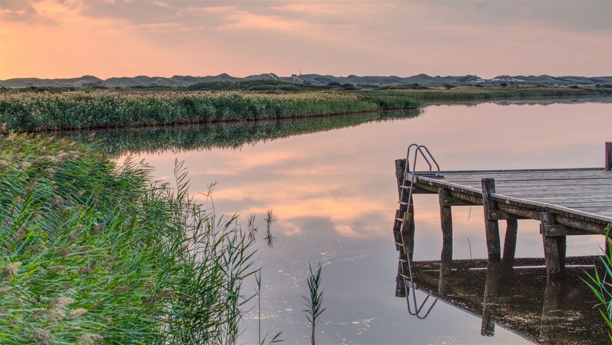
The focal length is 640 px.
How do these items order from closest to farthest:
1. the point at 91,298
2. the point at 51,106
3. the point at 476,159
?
the point at 91,298 → the point at 476,159 → the point at 51,106

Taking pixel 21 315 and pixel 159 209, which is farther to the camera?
pixel 159 209

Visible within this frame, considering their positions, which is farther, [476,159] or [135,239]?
[476,159]

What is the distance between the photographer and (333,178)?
19781 millimetres

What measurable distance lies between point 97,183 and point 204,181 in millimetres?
9205

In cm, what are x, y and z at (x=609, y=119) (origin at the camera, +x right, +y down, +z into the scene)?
(2242, -388, 4719)

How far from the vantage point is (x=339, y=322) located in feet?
25.7

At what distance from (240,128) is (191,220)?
2571 cm

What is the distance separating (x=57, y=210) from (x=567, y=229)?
6741mm

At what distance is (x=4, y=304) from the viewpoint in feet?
13.2

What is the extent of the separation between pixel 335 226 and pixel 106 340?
8.42 m

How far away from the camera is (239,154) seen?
25359mm

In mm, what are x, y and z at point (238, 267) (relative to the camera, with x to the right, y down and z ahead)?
(-965, 1354, 9125)

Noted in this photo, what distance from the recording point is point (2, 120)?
28.2 m

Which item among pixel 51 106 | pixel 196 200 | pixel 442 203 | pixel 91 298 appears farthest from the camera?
pixel 51 106

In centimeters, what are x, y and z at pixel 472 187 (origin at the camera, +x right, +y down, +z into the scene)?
(279, 25, 1070)

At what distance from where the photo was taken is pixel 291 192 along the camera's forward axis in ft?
55.7

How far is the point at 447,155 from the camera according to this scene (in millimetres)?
25703

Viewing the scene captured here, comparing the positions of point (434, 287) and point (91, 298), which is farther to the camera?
point (434, 287)

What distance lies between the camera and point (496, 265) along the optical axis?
10.2 m

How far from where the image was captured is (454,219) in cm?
1385

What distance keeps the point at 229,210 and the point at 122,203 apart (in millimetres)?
4937

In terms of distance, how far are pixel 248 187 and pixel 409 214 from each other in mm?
6620
